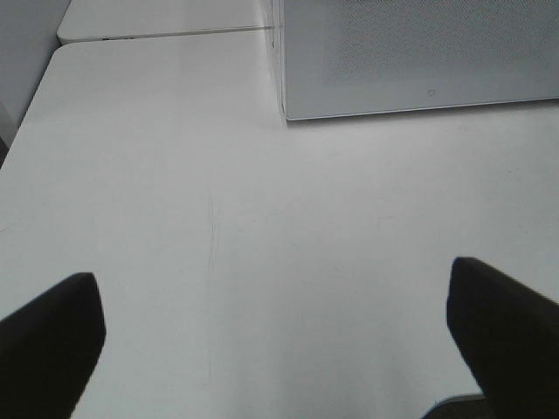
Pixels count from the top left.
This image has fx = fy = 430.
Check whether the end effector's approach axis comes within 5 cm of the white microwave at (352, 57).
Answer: No
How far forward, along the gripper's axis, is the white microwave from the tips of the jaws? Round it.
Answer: 40 cm
